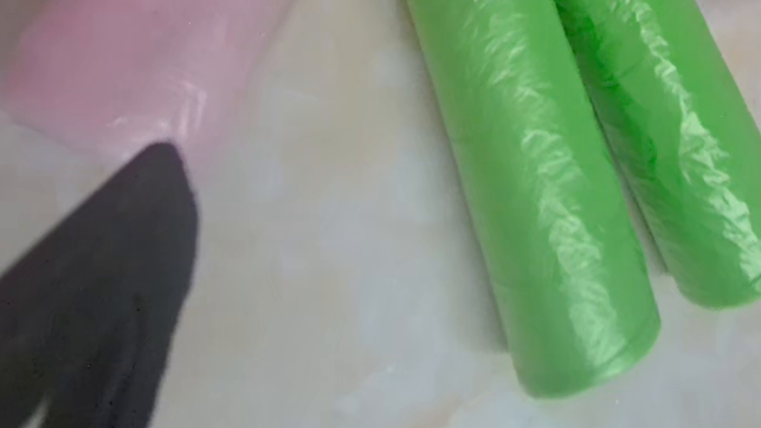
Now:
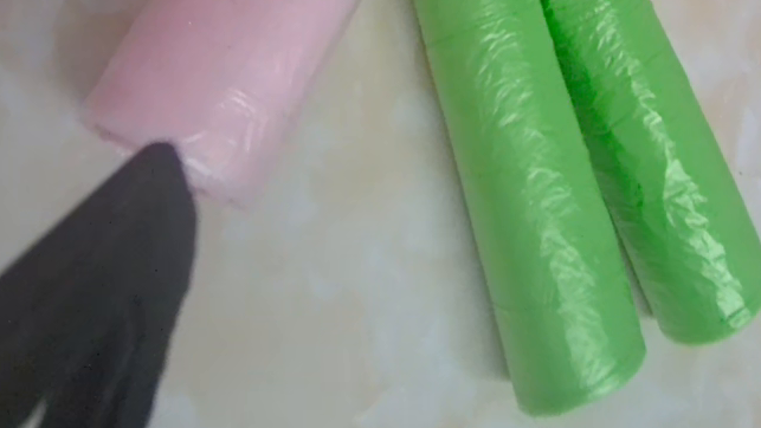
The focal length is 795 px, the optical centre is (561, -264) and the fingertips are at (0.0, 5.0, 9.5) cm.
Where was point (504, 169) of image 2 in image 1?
[496, 131]
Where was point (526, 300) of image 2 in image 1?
[525, 274]
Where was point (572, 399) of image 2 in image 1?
[578, 381]
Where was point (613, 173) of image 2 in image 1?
[622, 127]
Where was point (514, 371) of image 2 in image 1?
[514, 346]
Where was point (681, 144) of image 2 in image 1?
[697, 95]
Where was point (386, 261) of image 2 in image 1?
[368, 231]
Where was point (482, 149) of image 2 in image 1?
[471, 110]
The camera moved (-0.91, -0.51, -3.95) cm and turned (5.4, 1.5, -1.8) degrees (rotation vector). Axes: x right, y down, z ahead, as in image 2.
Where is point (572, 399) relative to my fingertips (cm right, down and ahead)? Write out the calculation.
In image 1: (578, 381)
Lens distortion: small
Without the rotation = (578, 381) rotated by (-5.4, -1.5, 1.8) degrees = (534, 516)
Parallax in y = 516 − 399 = 117 px
Pixels from centre = 516 − (-264) = 780 px
Depth = (focal length × move down − pixels from centre × move ahead) / parallax = (795 × (-0.51) − 780 × (-3.95)) / 117 = (-405.45 − (-3081)) / 117 = 2675.55 / 117 = 22.9 cm
Right of the camera ≈ 0.4 cm
Down from the camera ≈ 17.9 cm
Offset = (right, down, depth) − fingertips = (0.4, 17.9, 22.9) − (0.0, 5.0, 9.5) = (0.4, 12.9, 13.4) cm
Between the fingers? no
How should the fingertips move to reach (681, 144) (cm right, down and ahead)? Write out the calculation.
In image 1: (697, 95)
Lens distortion: small, but non-square pixels can throw off triangulation
Estimated depth ≈ 27.4 cm
Right of the camera ≈ 4.2 cm
Down from the camera ≈ 13.2 cm
Offset = (right, down, depth) − fingertips = (4.2, 13.2, 27.4) − (0.0, 5.0, 9.5) = (4.2, 8.2, 17.9) cm
Between the fingers? no
